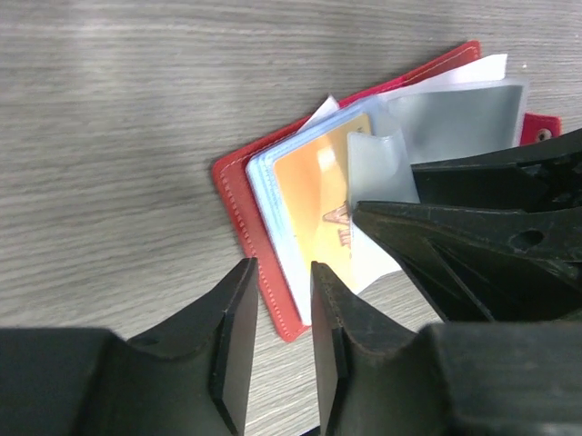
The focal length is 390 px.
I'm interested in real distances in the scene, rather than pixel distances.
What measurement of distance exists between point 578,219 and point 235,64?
12.4 cm

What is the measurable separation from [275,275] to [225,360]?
0.116 m

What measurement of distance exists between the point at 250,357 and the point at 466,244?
0.083 metres

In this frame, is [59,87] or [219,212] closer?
[59,87]

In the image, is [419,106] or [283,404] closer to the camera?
[419,106]

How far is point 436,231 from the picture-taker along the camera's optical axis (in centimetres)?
14.8

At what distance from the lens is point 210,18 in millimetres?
139

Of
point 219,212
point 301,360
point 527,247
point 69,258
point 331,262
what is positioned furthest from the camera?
point 301,360

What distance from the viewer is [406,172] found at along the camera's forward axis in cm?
17.5

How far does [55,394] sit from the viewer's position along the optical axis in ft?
0.099

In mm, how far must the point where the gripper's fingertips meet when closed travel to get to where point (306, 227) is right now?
38

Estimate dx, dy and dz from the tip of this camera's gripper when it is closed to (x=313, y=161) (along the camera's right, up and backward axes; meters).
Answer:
(0.014, 0.043, -0.021)

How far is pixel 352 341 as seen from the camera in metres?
0.068

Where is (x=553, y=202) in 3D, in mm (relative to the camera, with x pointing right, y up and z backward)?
(102, 6, -152)

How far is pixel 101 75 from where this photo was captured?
127mm

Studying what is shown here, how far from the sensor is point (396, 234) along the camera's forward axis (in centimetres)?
16.8

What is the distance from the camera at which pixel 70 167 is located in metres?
0.131

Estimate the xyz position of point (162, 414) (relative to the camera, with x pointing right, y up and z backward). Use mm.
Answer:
(-16, -24, -48)

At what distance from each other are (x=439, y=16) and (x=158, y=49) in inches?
5.51

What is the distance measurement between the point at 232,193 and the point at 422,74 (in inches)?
4.41

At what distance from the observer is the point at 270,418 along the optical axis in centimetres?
22.2

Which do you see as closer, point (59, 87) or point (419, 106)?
point (59, 87)

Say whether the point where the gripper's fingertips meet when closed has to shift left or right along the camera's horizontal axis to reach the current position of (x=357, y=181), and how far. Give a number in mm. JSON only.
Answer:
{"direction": "right", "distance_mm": 34}

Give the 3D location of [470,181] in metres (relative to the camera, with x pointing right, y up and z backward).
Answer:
(0.076, 0.016, -0.166)

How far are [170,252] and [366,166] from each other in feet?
0.301

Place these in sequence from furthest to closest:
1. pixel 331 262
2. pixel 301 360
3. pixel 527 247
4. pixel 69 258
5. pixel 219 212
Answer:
pixel 301 360, pixel 331 262, pixel 219 212, pixel 69 258, pixel 527 247

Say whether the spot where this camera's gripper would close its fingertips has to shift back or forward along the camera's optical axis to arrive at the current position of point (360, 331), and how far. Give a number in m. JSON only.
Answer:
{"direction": "back", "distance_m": 0.070}
